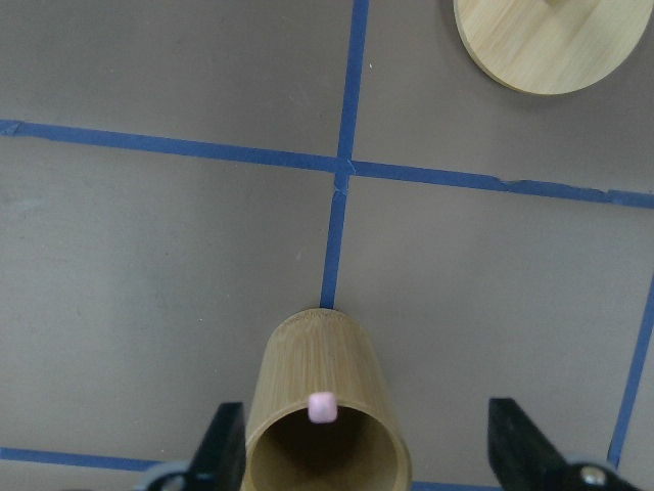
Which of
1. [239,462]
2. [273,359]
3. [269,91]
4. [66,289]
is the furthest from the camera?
[66,289]

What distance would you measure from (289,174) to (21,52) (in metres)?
0.187

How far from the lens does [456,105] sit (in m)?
0.317

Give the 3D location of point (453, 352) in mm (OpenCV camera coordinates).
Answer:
(91, 79, 350)

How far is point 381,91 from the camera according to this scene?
12.36 inches

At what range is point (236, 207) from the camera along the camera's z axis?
32.5 cm

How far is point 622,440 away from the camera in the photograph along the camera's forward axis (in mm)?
369

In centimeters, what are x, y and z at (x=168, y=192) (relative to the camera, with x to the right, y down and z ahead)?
(-10.9, -3.6, 32.2)

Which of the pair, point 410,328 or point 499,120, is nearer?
point 499,120

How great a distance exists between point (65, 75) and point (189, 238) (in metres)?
0.130

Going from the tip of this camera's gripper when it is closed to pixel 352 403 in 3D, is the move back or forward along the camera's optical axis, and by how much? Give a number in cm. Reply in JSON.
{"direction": "forward", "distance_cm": 5.9}

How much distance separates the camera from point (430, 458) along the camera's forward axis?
36.6 cm

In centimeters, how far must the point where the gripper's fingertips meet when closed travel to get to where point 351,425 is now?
16.0

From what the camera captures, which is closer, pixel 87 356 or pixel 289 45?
pixel 289 45

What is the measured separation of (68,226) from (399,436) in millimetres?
255

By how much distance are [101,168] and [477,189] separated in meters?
0.255

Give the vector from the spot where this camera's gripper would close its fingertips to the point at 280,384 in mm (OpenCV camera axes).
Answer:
(-37, 14, 86)

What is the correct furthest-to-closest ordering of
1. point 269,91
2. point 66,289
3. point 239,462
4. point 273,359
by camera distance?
point 66,289 → point 269,91 → point 273,359 → point 239,462

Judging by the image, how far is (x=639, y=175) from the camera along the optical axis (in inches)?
13.00

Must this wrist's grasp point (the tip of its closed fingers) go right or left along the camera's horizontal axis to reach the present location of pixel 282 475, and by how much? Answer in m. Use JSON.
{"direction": "left", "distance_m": 0.037}

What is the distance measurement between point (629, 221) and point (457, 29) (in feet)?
0.595

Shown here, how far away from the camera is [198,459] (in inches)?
4.54

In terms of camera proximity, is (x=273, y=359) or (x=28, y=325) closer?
(x=273, y=359)

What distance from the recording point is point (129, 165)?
0.318m

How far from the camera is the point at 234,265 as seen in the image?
13.10 inches

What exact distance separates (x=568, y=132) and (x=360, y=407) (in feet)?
0.775

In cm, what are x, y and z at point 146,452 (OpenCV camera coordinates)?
(-13.7, 15.6, 35.7)
